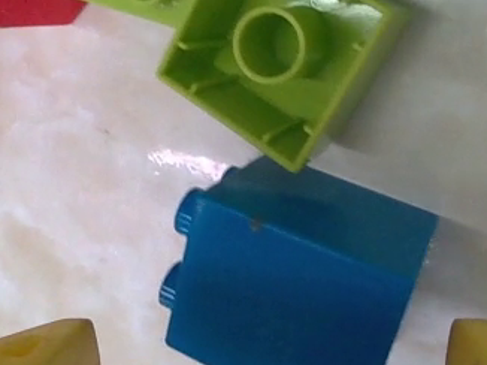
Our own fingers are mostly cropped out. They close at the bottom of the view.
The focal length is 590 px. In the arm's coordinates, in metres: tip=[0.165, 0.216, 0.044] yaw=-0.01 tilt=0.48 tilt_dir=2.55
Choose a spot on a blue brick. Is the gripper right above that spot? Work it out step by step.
Blue brick: at (292, 292)
Where the gripper would land: (284, 333)
Error right in the picture ≈ 0.001 m
Error up in the picture ≈ 0.007 m
Picture right, in the arm's axes = (cos(yaw), sin(yaw)) = (cos(-0.01), sin(-0.01)) = (1.000, -0.010)
Picture up, in the arm's axes = (-sin(yaw), cos(yaw)) = (0.010, 1.000)
Move = error right * picture right + error up * picture up = 0.001 * (1.000, -0.010) + 0.007 * (0.010, 1.000) = (0.001, 0.007) m
New position = tip + move = (0.165, 0.216) + (0.001, 0.007) = (0.166, 0.223) m
Distance to move = sqrt(0.001^2 + 0.007^2) = 0.007 m
Lined up (within 0.02 m)? 0.007 < 0.02, so yes
